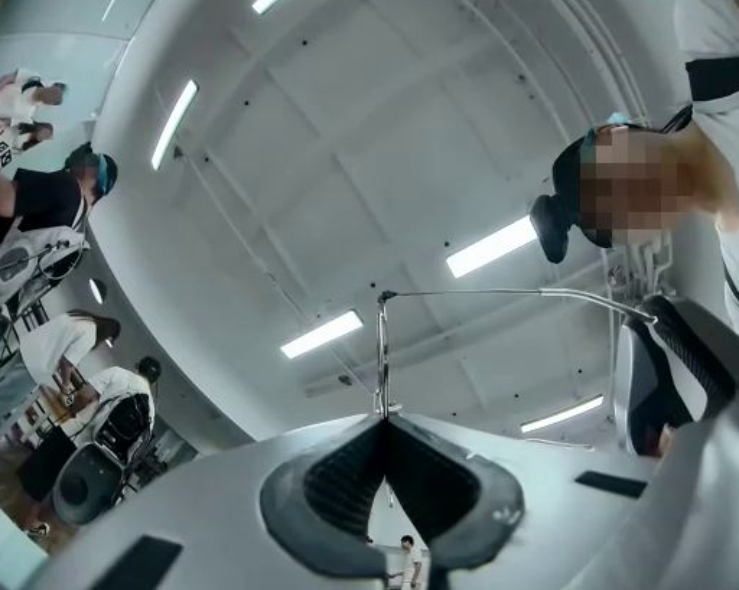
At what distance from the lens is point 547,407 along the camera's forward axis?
276.2 centimetres

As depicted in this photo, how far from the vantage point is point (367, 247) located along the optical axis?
2.68m

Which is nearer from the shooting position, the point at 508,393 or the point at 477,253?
the point at 477,253

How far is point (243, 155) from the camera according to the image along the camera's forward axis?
8.251 ft

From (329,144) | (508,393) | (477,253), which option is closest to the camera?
(477,253)

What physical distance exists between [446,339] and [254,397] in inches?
120.24

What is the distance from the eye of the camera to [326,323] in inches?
84.26

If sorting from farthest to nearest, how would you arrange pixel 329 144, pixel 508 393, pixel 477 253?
pixel 508 393 > pixel 329 144 > pixel 477 253

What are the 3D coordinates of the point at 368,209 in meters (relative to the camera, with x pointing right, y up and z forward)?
(-0.013, 1.005, 2.494)

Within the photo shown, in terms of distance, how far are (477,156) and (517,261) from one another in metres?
1.27

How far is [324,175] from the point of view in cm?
244.5

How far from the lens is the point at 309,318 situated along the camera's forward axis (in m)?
3.27

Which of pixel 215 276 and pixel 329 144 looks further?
pixel 215 276

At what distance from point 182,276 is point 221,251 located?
750 millimetres

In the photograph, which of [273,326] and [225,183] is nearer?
[225,183]

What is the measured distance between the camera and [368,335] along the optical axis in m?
3.15

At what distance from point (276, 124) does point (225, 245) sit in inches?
76.09

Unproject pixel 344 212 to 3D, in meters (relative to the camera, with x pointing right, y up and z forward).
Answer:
(-0.309, 1.002, 2.577)

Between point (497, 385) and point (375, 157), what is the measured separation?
3538 mm

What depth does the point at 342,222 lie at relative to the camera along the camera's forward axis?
263.4 cm

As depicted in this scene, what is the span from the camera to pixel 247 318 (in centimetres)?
348.2

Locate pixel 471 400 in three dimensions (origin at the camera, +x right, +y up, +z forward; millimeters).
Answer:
(1639, -1696, 3080)

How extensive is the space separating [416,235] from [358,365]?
2102 mm
